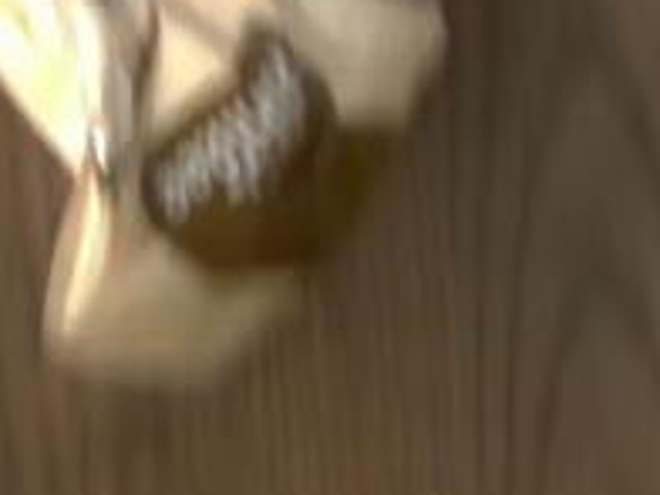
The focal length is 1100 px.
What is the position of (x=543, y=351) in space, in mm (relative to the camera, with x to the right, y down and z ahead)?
(78, 38, 397)

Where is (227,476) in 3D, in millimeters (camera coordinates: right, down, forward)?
(-32, 72, 345)

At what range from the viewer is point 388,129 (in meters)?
0.341

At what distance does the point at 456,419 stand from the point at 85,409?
0.132 meters

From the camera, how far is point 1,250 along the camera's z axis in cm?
30.2

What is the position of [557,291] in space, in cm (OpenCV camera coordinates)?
(8.2, 1.6, 39.5)

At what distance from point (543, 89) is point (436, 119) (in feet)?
0.146

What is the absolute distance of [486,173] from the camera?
37.2 cm

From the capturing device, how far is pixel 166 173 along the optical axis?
27.8 centimetres

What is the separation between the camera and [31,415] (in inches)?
12.33

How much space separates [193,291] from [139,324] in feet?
0.059

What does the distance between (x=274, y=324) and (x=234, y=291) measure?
51 millimetres

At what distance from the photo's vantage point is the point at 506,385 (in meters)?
0.391

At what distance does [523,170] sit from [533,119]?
0.018 m

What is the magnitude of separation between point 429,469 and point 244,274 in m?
0.128

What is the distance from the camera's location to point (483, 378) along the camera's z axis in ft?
1.265

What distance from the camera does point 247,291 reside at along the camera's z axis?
11.79 inches

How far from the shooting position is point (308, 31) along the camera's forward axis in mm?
313
